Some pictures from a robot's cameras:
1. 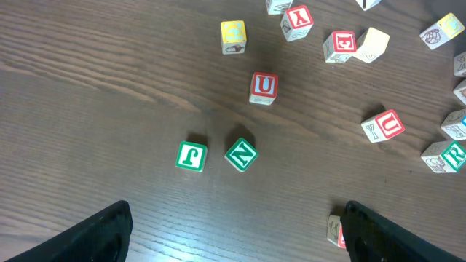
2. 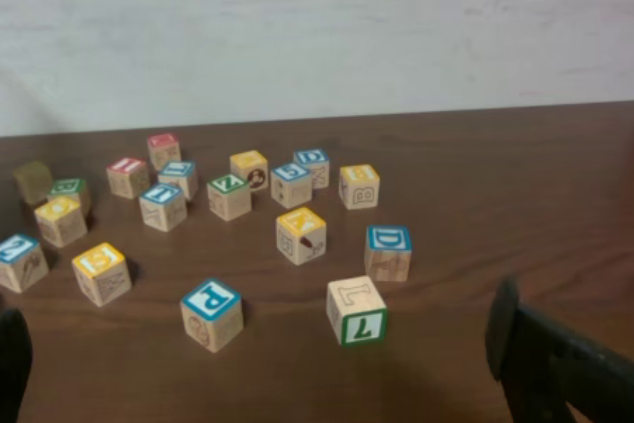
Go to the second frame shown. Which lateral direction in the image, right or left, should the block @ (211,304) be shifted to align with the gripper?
Right

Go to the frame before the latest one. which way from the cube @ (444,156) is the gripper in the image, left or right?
Left

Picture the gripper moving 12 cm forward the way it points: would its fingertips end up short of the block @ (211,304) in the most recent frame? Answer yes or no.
Yes

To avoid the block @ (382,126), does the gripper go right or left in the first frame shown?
Left

